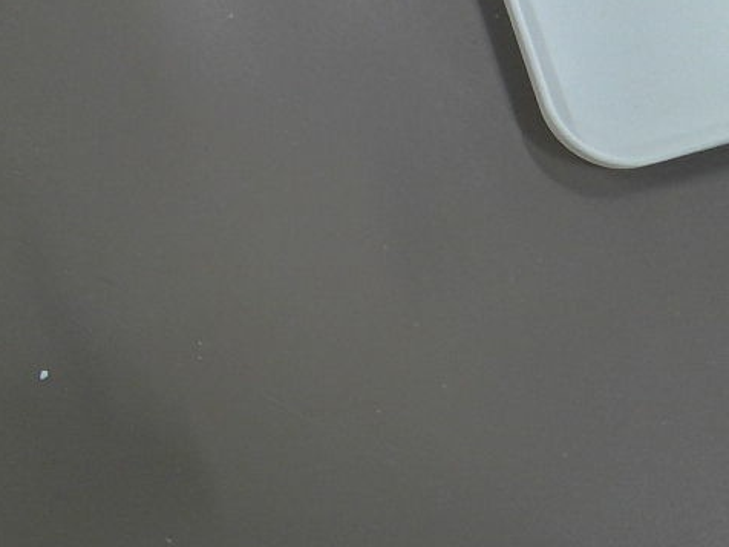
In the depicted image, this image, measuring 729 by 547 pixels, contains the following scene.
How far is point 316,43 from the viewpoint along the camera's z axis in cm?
29.4

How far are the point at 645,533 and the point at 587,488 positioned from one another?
28mm

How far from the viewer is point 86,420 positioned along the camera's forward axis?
0.25 metres

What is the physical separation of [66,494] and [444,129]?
0.20 metres

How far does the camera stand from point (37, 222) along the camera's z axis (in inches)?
10.43

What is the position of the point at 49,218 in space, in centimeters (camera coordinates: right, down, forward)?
(-11.9, -2.1, 26.6)

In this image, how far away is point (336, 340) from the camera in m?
0.27

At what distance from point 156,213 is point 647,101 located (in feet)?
0.68

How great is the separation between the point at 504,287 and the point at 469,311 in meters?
0.02

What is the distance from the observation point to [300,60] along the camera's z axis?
0.29 meters

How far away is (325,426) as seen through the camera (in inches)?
10.46

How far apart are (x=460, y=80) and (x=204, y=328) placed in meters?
0.15

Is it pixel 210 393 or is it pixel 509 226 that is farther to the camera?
pixel 509 226

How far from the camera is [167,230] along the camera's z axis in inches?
10.67

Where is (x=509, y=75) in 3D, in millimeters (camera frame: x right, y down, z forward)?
(60, -82, 303)

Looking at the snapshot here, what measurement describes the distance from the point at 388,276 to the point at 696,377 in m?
0.13

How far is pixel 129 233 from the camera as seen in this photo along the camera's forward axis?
0.27 meters

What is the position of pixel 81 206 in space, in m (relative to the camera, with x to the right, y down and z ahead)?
(-0.108, -0.026, 0.268)

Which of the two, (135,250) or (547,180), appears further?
(547,180)

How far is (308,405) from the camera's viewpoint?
0.27 metres

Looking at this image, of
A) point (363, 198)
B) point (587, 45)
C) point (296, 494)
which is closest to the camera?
point (296, 494)

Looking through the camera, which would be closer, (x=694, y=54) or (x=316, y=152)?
(x=316, y=152)

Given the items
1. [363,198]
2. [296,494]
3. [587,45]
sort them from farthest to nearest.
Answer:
[587,45]
[363,198]
[296,494]
